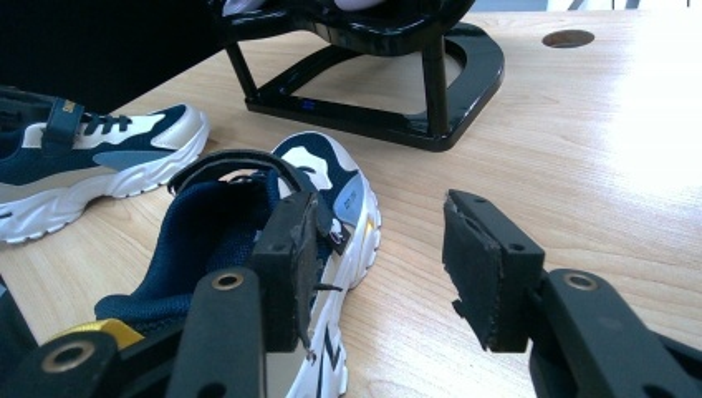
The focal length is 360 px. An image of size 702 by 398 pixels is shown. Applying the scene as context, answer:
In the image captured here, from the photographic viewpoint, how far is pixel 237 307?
6.1 centimetres

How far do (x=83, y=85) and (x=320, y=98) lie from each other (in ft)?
2.89

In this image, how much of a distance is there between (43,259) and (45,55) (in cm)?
85.2

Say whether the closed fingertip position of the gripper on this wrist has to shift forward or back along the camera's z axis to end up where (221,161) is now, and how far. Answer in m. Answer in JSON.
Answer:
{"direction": "forward", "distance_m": 0.058}

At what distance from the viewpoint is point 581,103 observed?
300mm

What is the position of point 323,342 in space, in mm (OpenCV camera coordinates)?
(-12, 67, 167)

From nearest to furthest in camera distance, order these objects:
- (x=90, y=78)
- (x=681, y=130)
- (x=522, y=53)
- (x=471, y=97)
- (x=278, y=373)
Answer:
(x=278, y=373) < (x=681, y=130) < (x=471, y=97) < (x=522, y=53) < (x=90, y=78)

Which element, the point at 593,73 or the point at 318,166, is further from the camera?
the point at 593,73

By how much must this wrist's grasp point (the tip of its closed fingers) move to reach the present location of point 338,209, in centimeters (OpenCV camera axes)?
(-1.5, 0.0, 9.1)

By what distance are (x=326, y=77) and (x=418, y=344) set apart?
1.190ft

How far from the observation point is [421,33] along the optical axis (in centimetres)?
23.7

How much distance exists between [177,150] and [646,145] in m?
0.39

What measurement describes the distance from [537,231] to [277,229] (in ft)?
0.62

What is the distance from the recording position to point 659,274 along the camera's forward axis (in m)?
0.18

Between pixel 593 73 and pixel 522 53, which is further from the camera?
pixel 522 53

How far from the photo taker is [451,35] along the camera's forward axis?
43.2 cm

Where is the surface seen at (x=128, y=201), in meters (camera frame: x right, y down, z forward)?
(-0.217, 0.003, 0.350)

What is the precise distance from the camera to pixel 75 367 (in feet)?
0.17

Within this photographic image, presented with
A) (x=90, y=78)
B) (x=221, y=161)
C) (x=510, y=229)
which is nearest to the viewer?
(x=510, y=229)

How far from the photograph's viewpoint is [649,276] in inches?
7.24

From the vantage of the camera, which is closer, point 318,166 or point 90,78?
point 318,166

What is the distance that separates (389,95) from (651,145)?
22.8 centimetres

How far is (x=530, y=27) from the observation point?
431 mm

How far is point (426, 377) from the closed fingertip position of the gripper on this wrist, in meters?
0.10

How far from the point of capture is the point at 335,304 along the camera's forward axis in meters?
0.18

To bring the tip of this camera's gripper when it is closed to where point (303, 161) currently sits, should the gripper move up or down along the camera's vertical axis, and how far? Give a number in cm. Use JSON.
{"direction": "up", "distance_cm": 3.0}

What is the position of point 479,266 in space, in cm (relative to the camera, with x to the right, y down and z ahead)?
(2.9, 1.5, 8.0)
